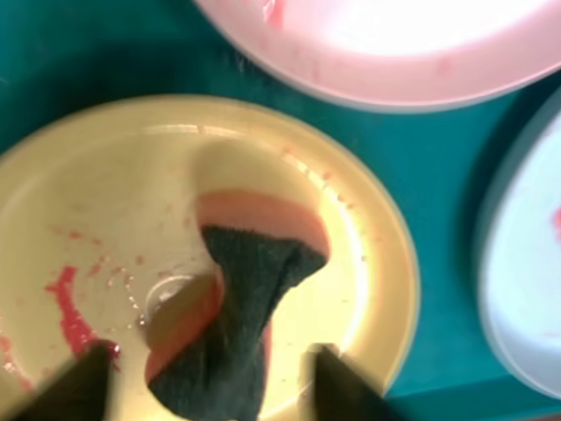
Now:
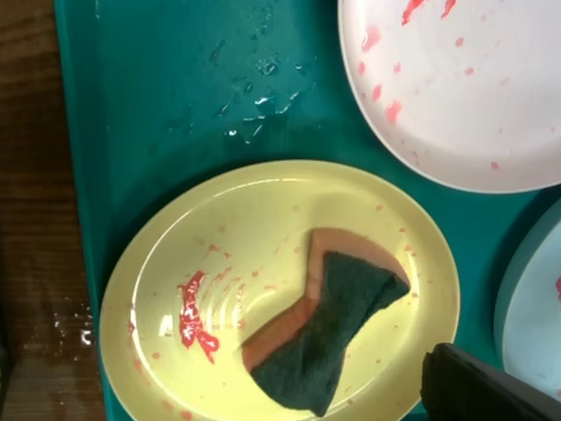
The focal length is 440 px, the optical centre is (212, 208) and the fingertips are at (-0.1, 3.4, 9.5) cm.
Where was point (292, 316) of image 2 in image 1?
[197, 309]
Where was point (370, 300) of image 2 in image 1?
[271, 283]
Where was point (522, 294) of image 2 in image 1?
[510, 237]
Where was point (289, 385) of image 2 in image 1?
[192, 399]
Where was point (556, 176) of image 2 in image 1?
[535, 65]
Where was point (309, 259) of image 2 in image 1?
[201, 234]
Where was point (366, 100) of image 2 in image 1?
[226, 2]
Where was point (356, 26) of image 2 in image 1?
out of view
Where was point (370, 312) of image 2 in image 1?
[276, 297]
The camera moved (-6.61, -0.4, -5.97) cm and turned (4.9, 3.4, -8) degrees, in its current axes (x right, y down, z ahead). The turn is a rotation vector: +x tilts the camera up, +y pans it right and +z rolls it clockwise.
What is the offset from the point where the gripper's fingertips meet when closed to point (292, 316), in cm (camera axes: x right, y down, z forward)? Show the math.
Same point in image 1: (197, 309)
Lens distortion: small
Corrected for the turn = (197, 309) rotated by (-4.9, -3.4, 8) degrees = (153, 345)
Disparity in x = 153 - 292 = -139 px
Pixels from centre = 153 - 212 = -59 px
Depth = (focal length · move right - pixels from centre · move ahead) / disparity = (440 · (-6.61) - (-59) · (-5.97)) / (-139) = (-2908.4 - 352.23) / (-139) = -3260.63 / (-139) = 23.5 cm
Right of the camera = (x - centre x) · depth / focal length = (292 - 212) · 23.5 / 440 = 4.3 cm
Down from the camera = (y - centre y) · depth / focal length = (316 - 208) · 23.5 / 440 = 5.8 cm
Offset = (right, down, depth) - fingertips = (4.3, 5.8, 23.5) - (-0.1, 3.4, 9.5) = (4.4, 2.4, 14.0) cm
Is that point where the fingertips would close? no
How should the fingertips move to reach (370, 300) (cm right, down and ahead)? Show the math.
Same point in image 1: (271, 283)
Lens distortion: small
Corrected for the turn = (271, 283) rotated by (-4.9, -3.4, 8) degrees = (232, 328)
Disparity in x = 232 - 370 = -138 px
Pixels from centre = 232 - 212 = 20 px
Depth = (focal length · move right - pixels from centre · move ahead) / disparity = (440 · (-6.61) - 20 · (-5.97)) / (-138) = (-2908.4 - (-119.4)) / (-138) = -2789 / (-138) = 20.2 cm
Right of the camera = (x - centre x) · depth / focal length = (370 - 212) · 20.2 / 440 = 7.3 cm
Down from the camera = (y - centre y) · depth / focal length = (300 - 208) · 20.2 / 440 = 4.2 cm
Offset = (right, down, depth) - fingertips = (7.3, 4.2, 20.2) - (-0.1, 3.4, 9.5) = (7.4, 0.8, 10.7) cm
Is that point where the fingertips would close? no
